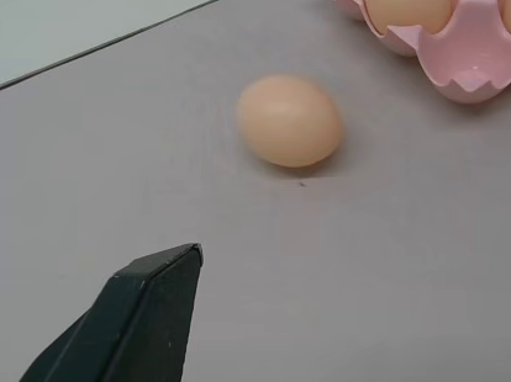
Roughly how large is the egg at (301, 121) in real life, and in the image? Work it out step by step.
True size: about 4.3 cm
Edges: (238, 121), (341, 121)
Size in pixels = 341 - 238 = 103 px
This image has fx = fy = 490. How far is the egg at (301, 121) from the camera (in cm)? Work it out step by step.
Distance from the camera = focal length * true size / size in pixels = 490 * 4.3 / 103 = 20.5 cm
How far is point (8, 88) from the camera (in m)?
0.276
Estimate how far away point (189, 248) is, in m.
0.095
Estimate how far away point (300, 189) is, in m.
0.213
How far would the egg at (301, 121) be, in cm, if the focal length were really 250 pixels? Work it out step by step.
Distance from the camera = focal length * true size / size in pixels = 250 * 4.3 / 103 = 10.4 cm
